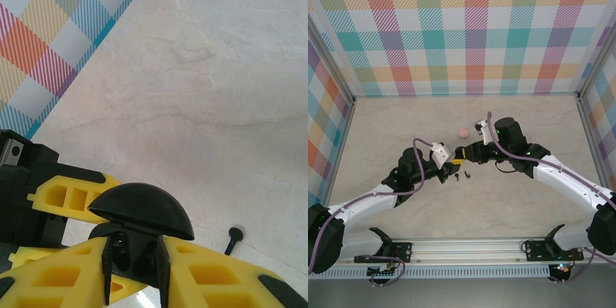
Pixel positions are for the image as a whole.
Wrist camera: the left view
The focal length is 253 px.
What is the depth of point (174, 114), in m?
0.407
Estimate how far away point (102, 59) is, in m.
0.595
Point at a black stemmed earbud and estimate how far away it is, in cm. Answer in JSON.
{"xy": [233, 239], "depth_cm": 27.8}
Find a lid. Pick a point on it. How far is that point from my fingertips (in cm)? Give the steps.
Where the fingertips would meet: at (133, 249), depth ≈ 9.3 cm
Lid: at (142, 208), depth ≈ 9.9 cm
Ahead = object depth - fingertip depth = 9.9 - 9.3 = 0.6 cm
Right of the fingertips ≈ 0.4 cm
Down from the fingertips ≈ -1.4 cm
Distance = sqrt(ahead^2 + right^2 + down^2) = sqrt(0.6^2 + 0.4^2 + (-1.4)^2) = 1.6 cm
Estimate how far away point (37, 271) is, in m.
0.066
